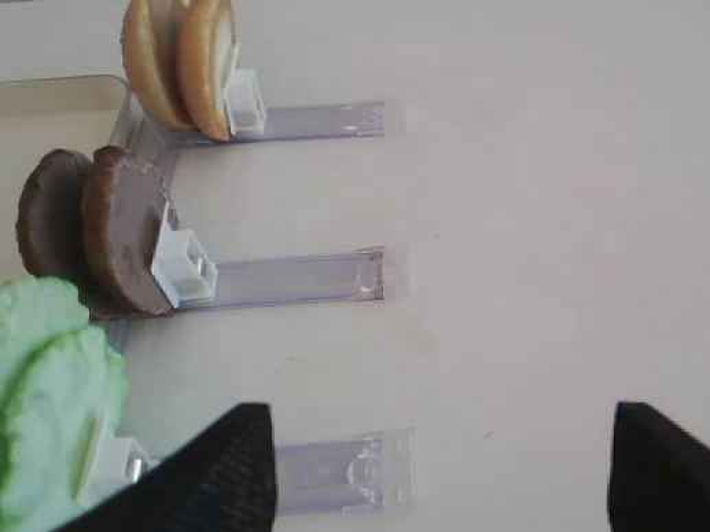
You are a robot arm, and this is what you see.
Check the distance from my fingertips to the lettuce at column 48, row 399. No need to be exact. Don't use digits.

Two hundred eight millimetres

